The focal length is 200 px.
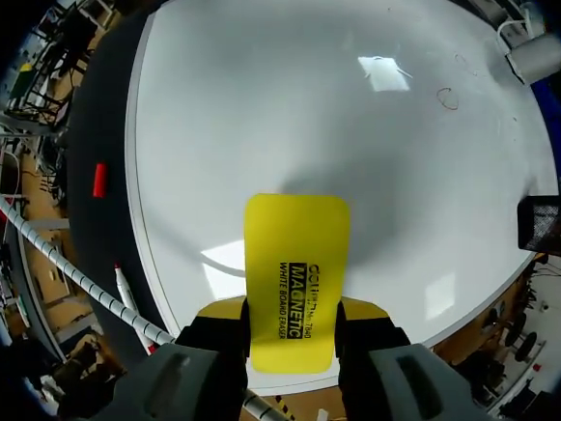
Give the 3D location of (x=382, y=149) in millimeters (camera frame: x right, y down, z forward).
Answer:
(85, -52, 150)

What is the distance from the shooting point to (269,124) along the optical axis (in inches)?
6.07

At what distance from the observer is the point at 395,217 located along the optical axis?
150 millimetres

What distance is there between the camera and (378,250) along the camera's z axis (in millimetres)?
151

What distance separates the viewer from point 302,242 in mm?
88

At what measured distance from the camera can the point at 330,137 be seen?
5.98 inches

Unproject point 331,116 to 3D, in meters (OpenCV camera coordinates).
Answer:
(0.041, -0.078, 0.152)

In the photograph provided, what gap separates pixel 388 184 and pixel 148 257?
0.227 meters

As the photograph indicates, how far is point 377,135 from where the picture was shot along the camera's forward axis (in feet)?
0.491

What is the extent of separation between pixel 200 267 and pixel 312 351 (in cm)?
11.3

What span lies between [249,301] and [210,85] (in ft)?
0.594

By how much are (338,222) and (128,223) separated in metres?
0.198

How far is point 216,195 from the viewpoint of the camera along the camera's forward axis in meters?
0.157

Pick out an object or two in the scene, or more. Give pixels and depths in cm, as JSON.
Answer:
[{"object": "eraser", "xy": [297, 279], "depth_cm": 8.7}]

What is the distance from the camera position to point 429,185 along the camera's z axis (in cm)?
14.8
